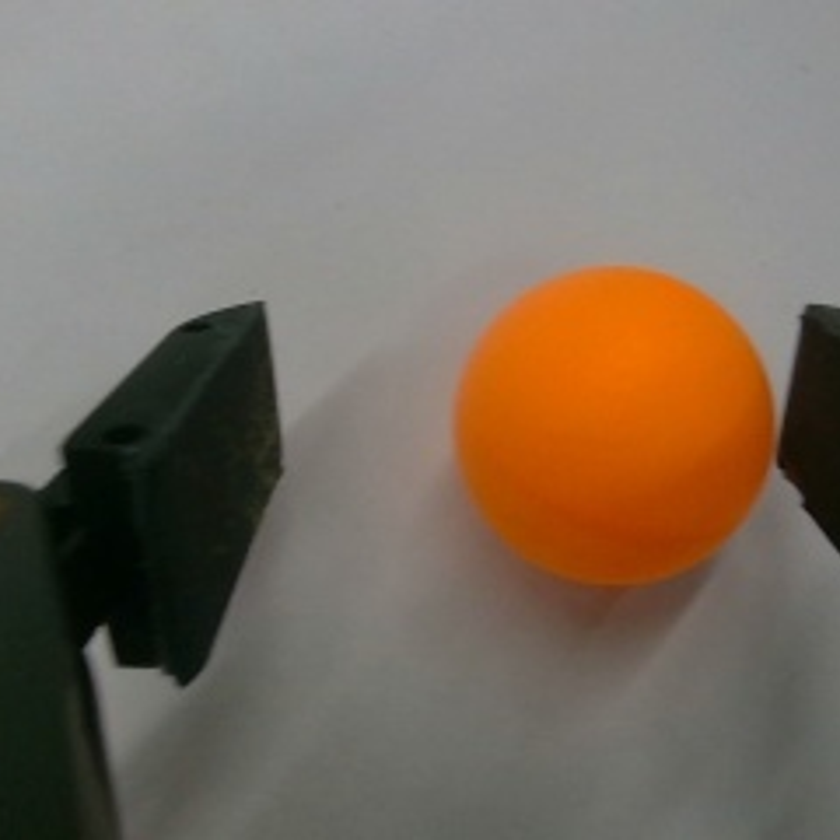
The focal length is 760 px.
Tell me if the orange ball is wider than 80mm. No
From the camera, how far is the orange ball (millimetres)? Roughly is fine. 79mm
